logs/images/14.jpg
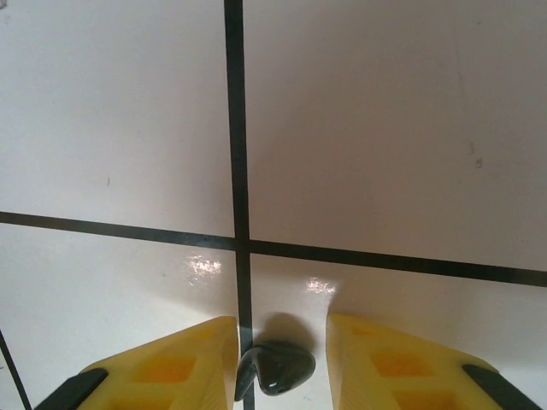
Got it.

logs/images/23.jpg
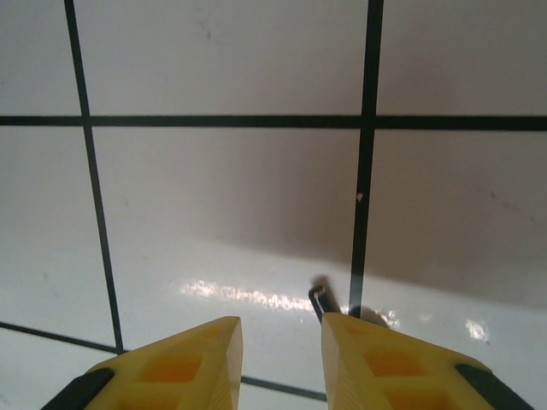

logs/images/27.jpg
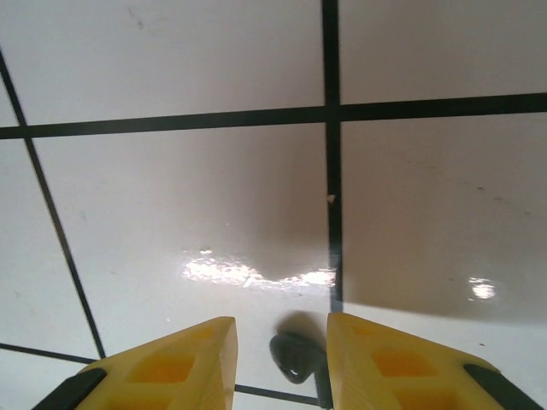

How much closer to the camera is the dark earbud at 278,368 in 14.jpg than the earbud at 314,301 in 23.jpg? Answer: 0.9 inches
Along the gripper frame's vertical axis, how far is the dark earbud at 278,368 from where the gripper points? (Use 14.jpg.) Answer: 0.3 inches down
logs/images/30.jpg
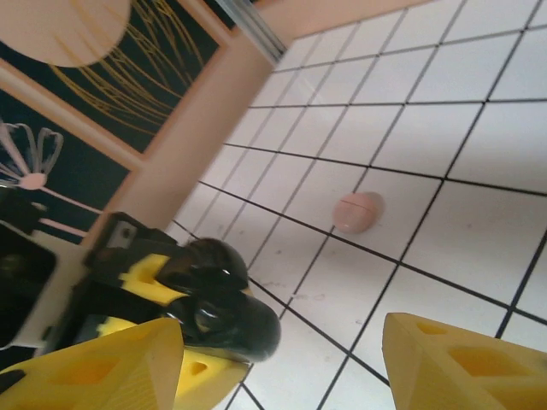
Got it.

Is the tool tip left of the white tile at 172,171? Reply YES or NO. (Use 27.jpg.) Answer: NO
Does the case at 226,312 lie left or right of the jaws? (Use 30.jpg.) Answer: left
